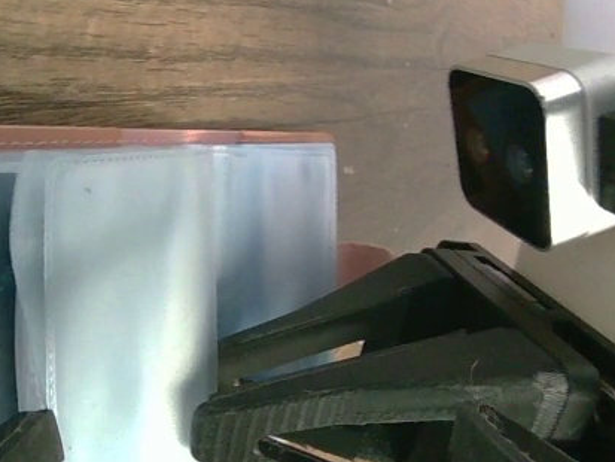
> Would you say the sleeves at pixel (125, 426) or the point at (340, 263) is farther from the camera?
It's the point at (340, 263).
